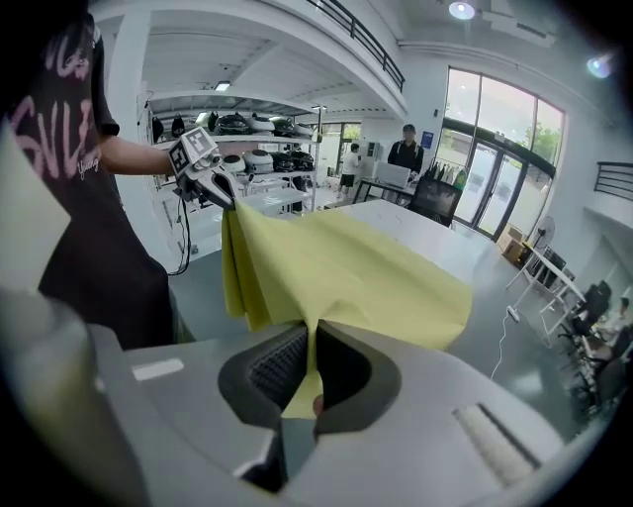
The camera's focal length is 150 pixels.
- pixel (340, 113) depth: 4.106 m.
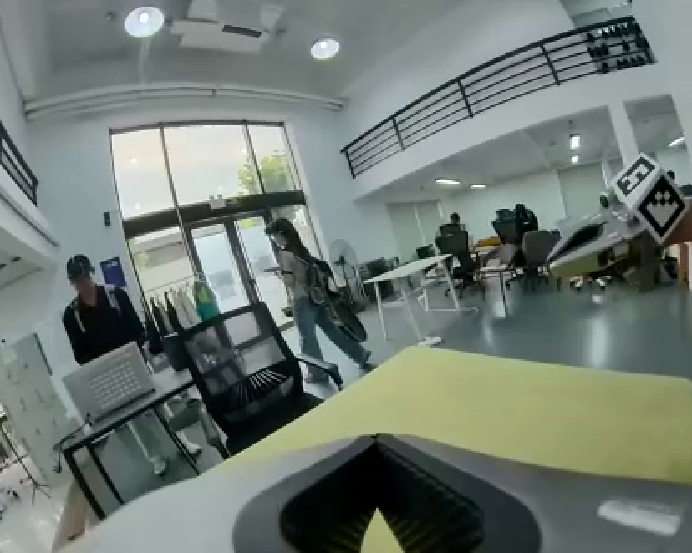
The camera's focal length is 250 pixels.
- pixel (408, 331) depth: 2.890 m.
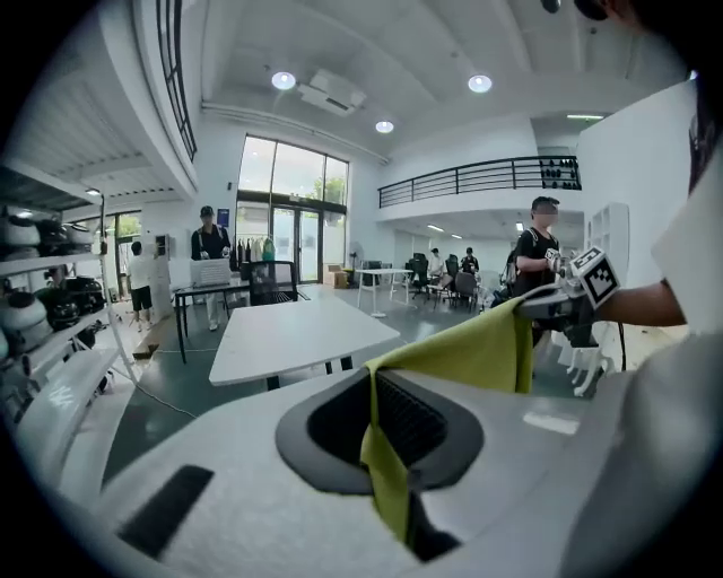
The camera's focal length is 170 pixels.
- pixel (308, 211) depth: 4.841 m.
